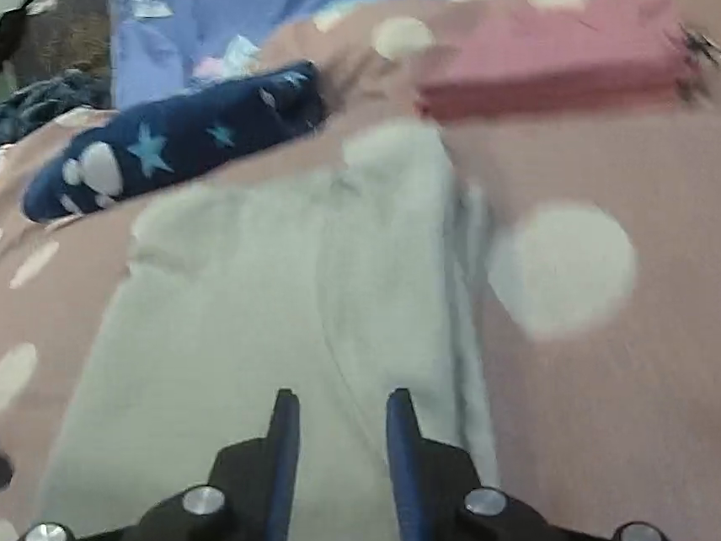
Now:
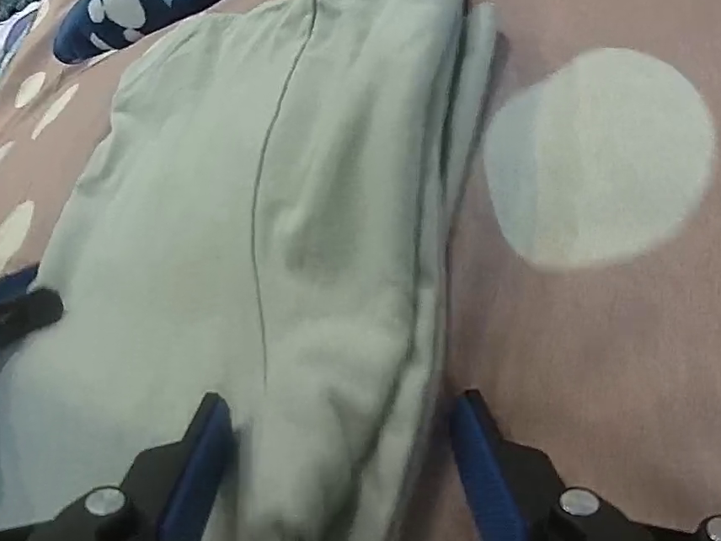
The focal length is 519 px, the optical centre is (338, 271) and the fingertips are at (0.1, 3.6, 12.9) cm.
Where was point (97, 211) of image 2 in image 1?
[140, 344]
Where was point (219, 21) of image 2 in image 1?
[235, 193]
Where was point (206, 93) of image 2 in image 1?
[238, 250]
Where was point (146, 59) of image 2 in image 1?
[155, 221]
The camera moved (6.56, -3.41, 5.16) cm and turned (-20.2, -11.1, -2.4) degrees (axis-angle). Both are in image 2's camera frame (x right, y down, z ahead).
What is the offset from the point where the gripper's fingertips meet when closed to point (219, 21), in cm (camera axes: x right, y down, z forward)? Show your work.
In image 1: (235, 193)
Lens distortion: too large to triangulate
Depth ≈ 25.5 cm
Right of the camera ≈ -6.5 cm
Down from the camera ≈ -13.7 cm
Offset = (right, down, depth) - fingertips = (-6.5, -13.7, 25.5) - (0.1, 3.6, 12.9) = (-6.6, -17.3, 12.6) cm
Would the fingertips close on that exact spot? no
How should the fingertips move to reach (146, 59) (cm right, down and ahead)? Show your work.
In image 1: (155, 221)
Lens distortion: too large to triangulate
Depth ≈ 28.0 cm
Right of the camera ≈ -11.7 cm
Down from the camera ≈ -12.9 cm
Offset = (right, down, depth) - fingertips = (-11.7, -12.9, 28.0) - (0.1, 3.6, 12.9) = (-11.8, -16.5, 15.1) cm
Would the fingertips close on that exact spot? no
